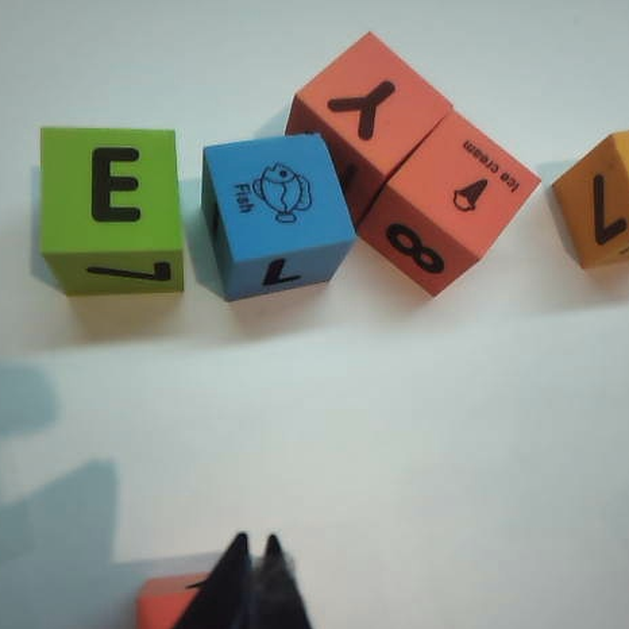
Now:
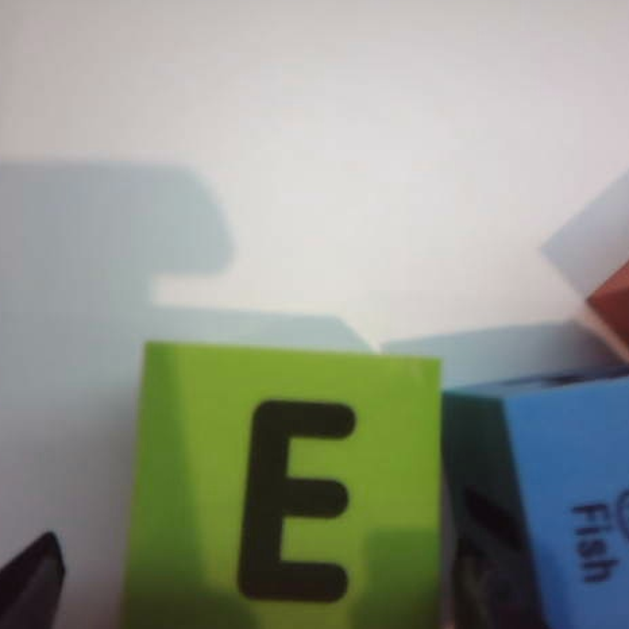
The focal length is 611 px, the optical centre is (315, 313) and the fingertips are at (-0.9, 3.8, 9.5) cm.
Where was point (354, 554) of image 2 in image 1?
[142, 204]
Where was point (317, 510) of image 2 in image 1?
[125, 188]
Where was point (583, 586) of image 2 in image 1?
[240, 213]
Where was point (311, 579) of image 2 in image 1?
[124, 213]
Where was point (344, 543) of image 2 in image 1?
[137, 200]
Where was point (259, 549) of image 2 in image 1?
[100, 203]
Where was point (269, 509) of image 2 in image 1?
[103, 188]
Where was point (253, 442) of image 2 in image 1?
[93, 163]
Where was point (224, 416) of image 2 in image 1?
[79, 154]
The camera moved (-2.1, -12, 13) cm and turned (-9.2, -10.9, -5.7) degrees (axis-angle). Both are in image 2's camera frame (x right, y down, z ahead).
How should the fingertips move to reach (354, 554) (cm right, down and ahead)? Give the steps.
Match in image 1: (142, 204)
Lens distortion: small
Without the rotation = (142, 204) rotated by (9.2, 10.9, 5.7) degrees = (274, 93)
Parallax in y = 93 − 554 = -461 px
Pixels from centre = 93 − 313 = -220 px
Depth = (focal length × move down − pixels from centre × move ahead) ÷ parallax = (611 × (-12) − (-220) × 13) ÷ (-461) = (-7332 − (-2860)) ÷ (-461) = -4472 ÷ (-461) = 9.7 cm
Right of the camera = (x − centre x) × depth ÷ focal length = (354 − 315) × 9.7 ÷ 611 = 0.6 cm
Down from the camera = (y − centre y) × depth ÷ focal length = (554 − 313) × 9.7 ÷ 611 = 3.8 cm
From the fingertips = (right, down, depth) − fingertips = (0.6, 3.8, 9.7) − (-0.9, 3.8, 9.5) = (1.5, 0.0, 0.2) cm
If I closed now, would that point be between the fingertips? yes
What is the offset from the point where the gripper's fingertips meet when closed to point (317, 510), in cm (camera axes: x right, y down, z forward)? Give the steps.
Match in image 1: (125, 188)
Lens distortion: small
Without the rotation = (125, 188) rotated by (9.2, 10.9, 5.7) degrees = (259, 75)
Parallax in y = 75 − 510 = -435 px
Pixels from centre = 75 − 313 = -238 px
Depth = (focal length × move down − pixels from centre × move ahead) ÷ parallax = (611 × (-12) − (-238) × 13) ÷ (-435) = (-7332 − (-3094)) ÷ (-435) = -4238 ÷ (-435) = 9.7 cm
Right of the camera = (x − centre x) × depth ÷ focal length = (317 − 315) × 9.7 ÷ 611 = 0.0 cm
Down from the camera = (y − centre y) × depth ÷ focal length = (510 − 313) × 9.7 ÷ 611 = 3.1 cm
From the fingertips = (right, down, depth) − fingertips = (0.0, 3.1, 9.7) − (-0.9, 3.8, 9.5) = (0.9, -0.7, 0.2) cm
If I closed now, would that point be between the fingertips? maybe
